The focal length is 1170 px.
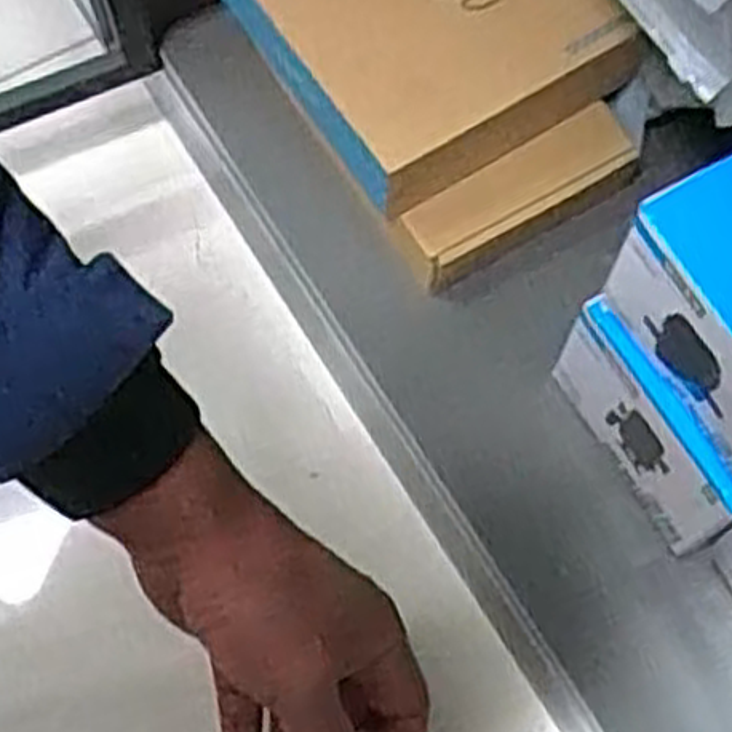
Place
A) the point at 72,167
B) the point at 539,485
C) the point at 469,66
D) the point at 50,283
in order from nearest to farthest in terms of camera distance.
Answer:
the point at 50,283 → the point at 469,66 → the point at 539,485 → the point at 72,167

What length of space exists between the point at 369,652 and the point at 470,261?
9.51 inches

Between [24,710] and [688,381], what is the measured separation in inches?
16.08

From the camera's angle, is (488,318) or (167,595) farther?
(488,318)

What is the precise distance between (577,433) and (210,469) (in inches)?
9.90

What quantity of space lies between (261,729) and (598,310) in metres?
0.23

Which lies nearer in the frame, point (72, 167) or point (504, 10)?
point (504, 10)

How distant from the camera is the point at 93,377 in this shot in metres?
0.40

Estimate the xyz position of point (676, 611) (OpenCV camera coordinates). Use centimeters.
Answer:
(16.0, 12.6, 60.0)

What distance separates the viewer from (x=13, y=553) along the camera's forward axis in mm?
698

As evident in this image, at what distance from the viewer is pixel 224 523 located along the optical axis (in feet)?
1.41

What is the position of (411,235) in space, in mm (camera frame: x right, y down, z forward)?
(24, -68, 614)

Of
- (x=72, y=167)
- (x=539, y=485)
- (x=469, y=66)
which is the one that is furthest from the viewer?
(x=72, y=167)

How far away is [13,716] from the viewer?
0.66 meters

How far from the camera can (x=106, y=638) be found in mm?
667

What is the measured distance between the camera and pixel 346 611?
0.46 m

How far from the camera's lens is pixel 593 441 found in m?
0.61

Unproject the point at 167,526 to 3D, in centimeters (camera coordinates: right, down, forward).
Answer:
(-7.1, 5.8, 42.4)

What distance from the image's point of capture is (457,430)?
0.67m

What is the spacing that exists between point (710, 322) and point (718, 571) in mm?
174

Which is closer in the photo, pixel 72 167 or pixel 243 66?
pixel 243 66

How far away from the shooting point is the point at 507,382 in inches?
25.00

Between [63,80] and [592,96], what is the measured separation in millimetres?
310
